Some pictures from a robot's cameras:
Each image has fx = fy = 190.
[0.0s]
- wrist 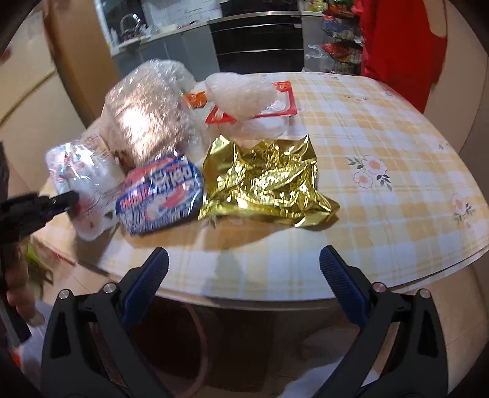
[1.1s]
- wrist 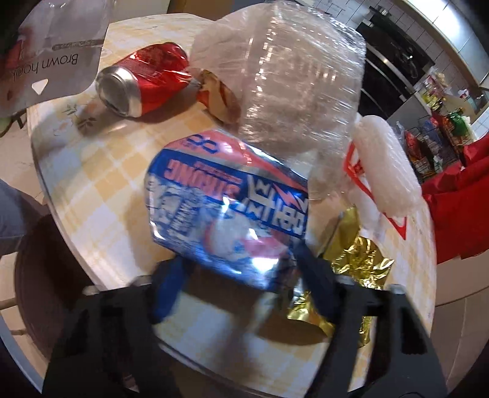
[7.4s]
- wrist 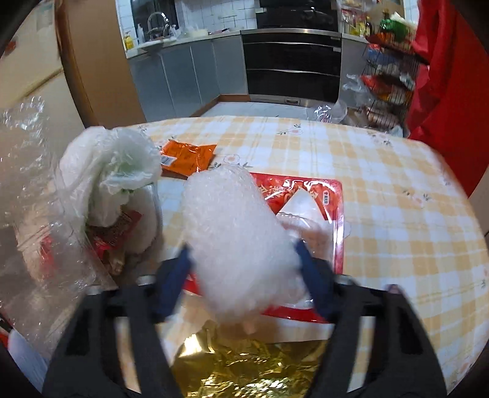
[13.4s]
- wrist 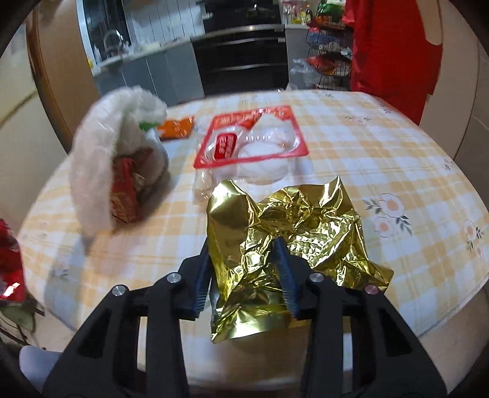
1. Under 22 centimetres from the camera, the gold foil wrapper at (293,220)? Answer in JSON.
{"answer": true}
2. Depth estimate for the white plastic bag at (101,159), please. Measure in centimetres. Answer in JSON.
{"answer_cm": 15.0}
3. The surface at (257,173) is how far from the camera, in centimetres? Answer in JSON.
{"answer_cm": 23.9}
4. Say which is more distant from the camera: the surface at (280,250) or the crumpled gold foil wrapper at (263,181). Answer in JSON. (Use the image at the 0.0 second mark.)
{"answer": "crumpled gold foil wrapper at (263,181)"}
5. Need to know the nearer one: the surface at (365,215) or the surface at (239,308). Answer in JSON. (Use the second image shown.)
{"answer": "surface at (239,308)"}
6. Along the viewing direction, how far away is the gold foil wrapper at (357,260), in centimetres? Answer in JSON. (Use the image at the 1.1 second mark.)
{"answer_cm": 14.7}
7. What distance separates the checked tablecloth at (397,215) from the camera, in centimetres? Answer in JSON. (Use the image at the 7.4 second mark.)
{"answer_cm": 19.4}
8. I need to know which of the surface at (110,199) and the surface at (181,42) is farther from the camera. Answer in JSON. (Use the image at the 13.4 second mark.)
{"answer": "surface at (181,42)"}
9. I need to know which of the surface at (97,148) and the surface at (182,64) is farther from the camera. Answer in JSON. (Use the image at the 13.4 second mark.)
{"answer": "surface at (182,64)"}
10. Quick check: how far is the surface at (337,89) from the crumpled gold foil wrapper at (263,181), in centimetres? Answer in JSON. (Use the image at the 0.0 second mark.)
{"answer_cm": 36.8}
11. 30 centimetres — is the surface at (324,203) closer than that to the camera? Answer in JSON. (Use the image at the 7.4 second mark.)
{"answer": true}
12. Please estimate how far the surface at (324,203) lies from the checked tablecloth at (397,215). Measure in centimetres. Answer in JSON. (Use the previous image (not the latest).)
{"answer_cm": 13.9}
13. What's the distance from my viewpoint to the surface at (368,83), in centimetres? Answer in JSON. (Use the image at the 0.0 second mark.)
{"answer_cm": 39.9}
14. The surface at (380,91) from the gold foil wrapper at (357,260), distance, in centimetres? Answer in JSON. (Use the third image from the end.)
{"answer_cm": 186.5}
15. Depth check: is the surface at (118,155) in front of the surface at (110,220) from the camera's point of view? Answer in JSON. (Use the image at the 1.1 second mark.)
{"answer": false}
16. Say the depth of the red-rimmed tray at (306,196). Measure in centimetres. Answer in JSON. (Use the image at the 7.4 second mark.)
{"answer_cm": 17.7}
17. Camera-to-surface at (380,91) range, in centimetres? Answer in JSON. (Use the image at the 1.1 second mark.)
{"answer_cm": 120.0}
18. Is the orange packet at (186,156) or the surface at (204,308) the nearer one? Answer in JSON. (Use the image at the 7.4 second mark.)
{"answer": "surface at (204,308)"}
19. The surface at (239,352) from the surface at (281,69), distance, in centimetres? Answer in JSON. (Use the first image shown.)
{"answer_cm": 217.7}
